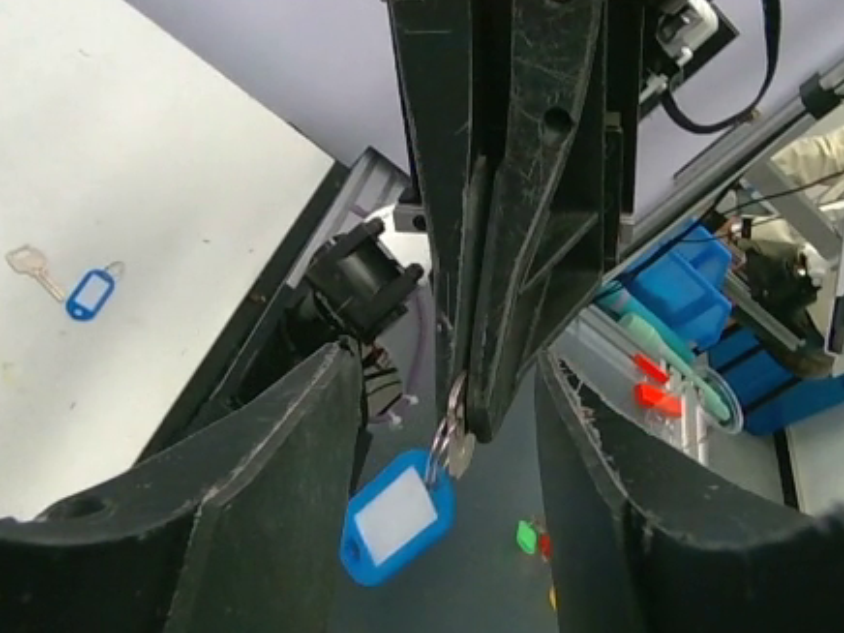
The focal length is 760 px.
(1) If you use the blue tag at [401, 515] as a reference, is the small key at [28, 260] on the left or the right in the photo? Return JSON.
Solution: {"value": "left"}
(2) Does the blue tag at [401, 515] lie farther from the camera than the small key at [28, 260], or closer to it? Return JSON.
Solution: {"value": "closer"}
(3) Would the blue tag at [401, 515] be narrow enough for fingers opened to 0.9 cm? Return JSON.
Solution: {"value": false}
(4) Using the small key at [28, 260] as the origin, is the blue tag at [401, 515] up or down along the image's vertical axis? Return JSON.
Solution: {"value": "down"}
